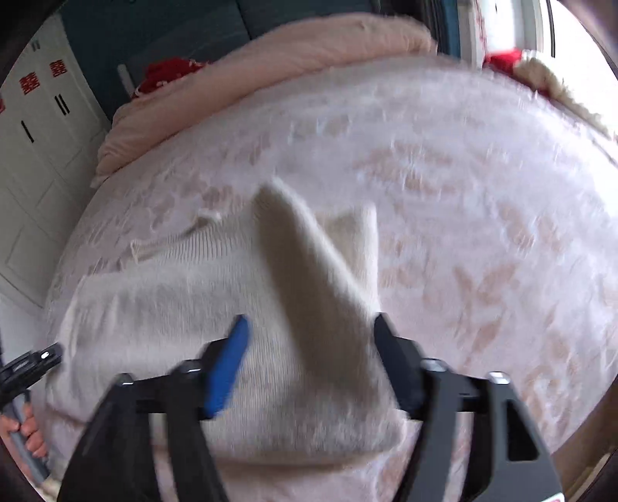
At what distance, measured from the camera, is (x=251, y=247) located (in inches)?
8.32

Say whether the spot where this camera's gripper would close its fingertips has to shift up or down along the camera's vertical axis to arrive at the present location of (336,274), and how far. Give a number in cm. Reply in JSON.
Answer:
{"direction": "up", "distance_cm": 2.7}

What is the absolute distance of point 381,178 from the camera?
10.29 inches

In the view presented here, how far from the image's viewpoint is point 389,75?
54.0 cm

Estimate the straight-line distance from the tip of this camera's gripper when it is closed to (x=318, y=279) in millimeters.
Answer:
37

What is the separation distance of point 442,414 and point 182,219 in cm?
36.7

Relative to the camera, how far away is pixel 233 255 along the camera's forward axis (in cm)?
21.3

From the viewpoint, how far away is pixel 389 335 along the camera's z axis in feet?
0.306

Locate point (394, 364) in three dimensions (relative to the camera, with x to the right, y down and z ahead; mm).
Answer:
(32, 40, 81)

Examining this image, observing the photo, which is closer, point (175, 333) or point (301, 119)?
point (175, 333)

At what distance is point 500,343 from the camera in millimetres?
130

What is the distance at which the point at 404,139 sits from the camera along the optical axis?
302 mm

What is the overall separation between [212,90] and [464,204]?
2.748ft

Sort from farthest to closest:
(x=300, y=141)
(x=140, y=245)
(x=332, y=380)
(x=300, y=141), (x=140, y=245), (x=332, y=380)

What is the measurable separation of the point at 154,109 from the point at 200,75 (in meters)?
0.210

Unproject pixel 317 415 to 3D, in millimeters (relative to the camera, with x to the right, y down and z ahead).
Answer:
(4, 92, 120)

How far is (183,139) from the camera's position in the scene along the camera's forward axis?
23.08 inches

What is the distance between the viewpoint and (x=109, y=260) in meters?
0.332

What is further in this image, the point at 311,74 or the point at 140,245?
the point at 311,74

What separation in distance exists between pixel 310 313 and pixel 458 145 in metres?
0.319

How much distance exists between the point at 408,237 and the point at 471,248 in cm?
6.2

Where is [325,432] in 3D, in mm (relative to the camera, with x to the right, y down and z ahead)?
(9, 99, 111)

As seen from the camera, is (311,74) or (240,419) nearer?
(240,419)

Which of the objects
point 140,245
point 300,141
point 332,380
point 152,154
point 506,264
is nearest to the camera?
point 332,380

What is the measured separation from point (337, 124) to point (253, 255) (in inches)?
11.84

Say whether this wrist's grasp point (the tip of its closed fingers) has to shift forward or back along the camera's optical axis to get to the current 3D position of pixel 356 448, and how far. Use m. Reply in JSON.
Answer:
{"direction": "back", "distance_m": 0.028}

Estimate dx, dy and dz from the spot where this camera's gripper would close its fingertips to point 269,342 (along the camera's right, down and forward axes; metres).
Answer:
(-0.028, 0.020, 0.026)
